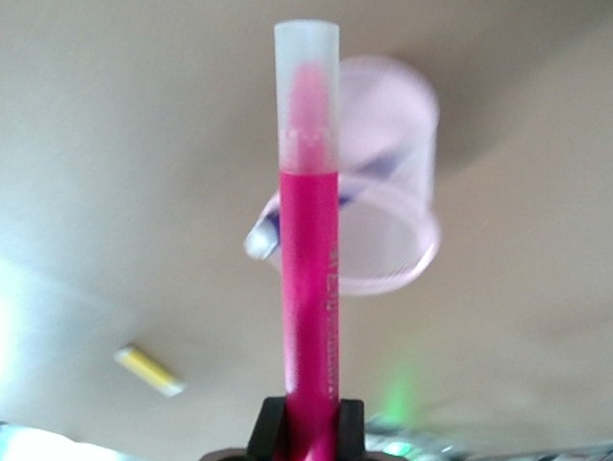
the surface at <212, 267> distance from lens (inches):
19.0
depth to the surface at <557, 100> (inches):
11.0
the surface at <45, 142> depth value (inches):
15.3
depth at the surface at <306, 3> (inches):
10.5
camera-to-surface at <61, 283> distance (inches):
22.1
